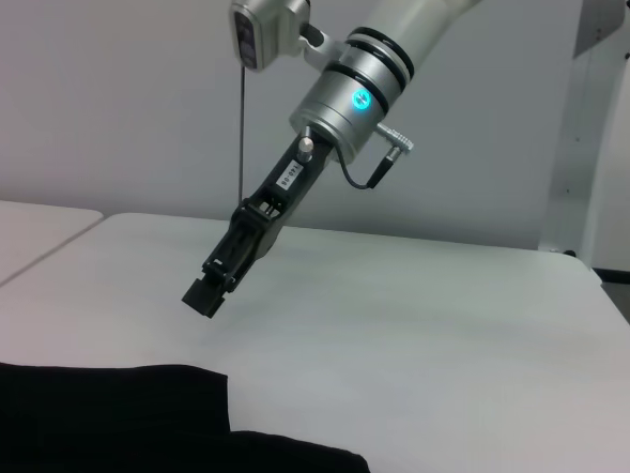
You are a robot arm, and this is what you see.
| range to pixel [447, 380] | 0.490 meters |
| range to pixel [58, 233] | 0.754 meters |
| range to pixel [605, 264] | 2.699 meters |
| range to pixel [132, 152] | 0.833 meters |
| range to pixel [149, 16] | 0.774 meters |
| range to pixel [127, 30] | 0.782 meters |
